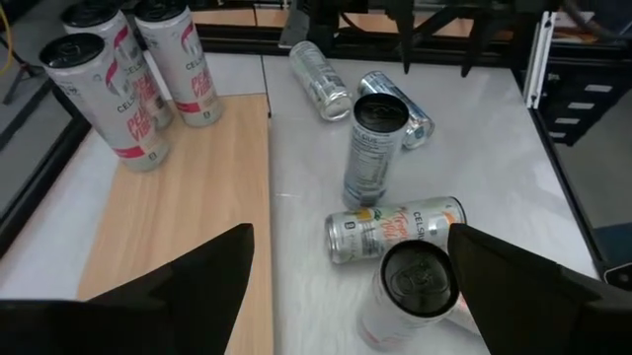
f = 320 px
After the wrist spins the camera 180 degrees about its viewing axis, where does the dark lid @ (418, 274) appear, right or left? left
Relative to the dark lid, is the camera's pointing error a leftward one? yes
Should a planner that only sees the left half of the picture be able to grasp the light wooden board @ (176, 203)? yes
